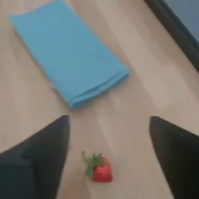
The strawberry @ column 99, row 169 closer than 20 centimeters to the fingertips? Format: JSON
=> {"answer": true}
